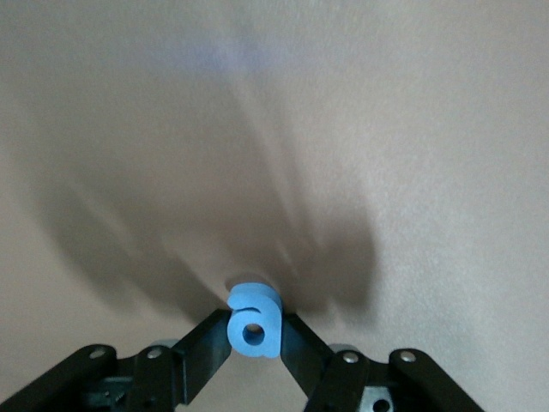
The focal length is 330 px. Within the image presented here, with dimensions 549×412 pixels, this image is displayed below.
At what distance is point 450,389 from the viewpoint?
0.09 m

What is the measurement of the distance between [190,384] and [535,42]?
15.2 cm

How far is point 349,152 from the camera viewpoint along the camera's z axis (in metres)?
0.12

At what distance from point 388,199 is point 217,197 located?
6.7cm

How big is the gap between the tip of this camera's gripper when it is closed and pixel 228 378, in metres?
0.02

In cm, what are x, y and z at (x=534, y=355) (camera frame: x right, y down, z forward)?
(11.2, 6.4, 14.4)

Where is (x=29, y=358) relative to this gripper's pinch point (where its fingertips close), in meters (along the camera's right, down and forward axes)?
(-0.116, 0.013, 0.004)

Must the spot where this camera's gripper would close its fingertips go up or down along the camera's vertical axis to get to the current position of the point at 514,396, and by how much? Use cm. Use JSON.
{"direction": "down", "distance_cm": 2.3}

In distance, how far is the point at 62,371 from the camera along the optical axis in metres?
0.10

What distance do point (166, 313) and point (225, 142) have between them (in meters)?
0.08

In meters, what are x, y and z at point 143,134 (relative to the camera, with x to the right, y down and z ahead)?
(-0.052, -0.029, 0.129)

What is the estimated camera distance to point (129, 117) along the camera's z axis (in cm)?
12.7

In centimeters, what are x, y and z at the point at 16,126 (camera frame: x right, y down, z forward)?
(-10.4, -3.3, 13.2)

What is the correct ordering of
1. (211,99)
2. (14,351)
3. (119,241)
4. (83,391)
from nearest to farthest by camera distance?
1. (83,391)
2. (211,99)
3. (119,241)
4. (14,351)

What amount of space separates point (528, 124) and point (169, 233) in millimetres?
143

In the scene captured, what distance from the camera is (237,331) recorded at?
0.457 feet

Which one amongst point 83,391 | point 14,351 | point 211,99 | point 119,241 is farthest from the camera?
point 14,351

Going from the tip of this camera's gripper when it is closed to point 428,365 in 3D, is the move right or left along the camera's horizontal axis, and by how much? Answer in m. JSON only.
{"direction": "right", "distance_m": 0.056}

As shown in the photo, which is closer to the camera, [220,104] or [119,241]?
[220,104]

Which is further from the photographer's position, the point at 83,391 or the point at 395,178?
the point at 395,178

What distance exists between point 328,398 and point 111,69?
0.13 meters

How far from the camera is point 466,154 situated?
122mm

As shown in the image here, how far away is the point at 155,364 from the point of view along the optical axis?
0.10m

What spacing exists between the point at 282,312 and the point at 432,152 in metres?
0.09

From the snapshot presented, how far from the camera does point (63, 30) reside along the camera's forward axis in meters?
0.12

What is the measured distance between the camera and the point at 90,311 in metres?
0.16
